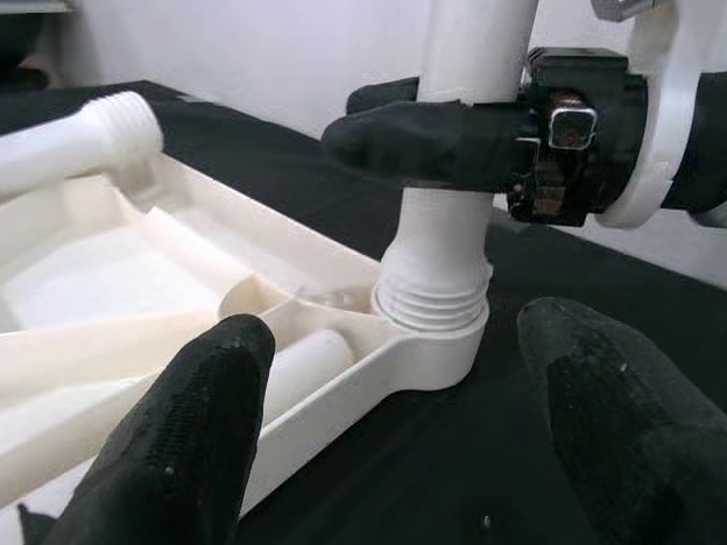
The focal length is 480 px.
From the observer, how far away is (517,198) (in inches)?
6.51

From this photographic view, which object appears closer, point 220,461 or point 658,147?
point 220,461

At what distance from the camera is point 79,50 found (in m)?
0.849

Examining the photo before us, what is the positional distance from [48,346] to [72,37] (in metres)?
0.875

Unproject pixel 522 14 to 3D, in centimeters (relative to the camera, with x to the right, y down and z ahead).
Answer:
(5.2, -8.4, 15.4)

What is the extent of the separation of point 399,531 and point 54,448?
132mm

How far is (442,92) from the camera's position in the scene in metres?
0.166

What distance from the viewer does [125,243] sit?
33.6 cm

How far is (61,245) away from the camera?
0.332 m

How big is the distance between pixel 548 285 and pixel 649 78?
0.201 m

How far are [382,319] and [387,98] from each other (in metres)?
0.100

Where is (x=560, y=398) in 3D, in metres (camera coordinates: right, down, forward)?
(0.033, 0.021, 0.080)

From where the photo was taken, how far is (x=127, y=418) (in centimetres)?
6.9

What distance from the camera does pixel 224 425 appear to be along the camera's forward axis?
7.1 centimetres

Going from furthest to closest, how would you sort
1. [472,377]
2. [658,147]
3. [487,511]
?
[472,377] > [487,511] > [658,147]

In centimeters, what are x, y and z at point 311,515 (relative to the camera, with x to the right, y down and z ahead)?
(-2.1, 9.8, 19.2)

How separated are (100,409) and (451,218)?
0.511ft

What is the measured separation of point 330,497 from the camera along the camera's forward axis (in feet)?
0.652

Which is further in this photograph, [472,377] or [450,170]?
[472,377]

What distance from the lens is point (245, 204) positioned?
340 mm

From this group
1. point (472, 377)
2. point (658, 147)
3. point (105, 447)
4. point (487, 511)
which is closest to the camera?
point (105, 447)

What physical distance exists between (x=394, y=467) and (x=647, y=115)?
168 mm

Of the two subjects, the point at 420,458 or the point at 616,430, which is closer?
the point at 616,430
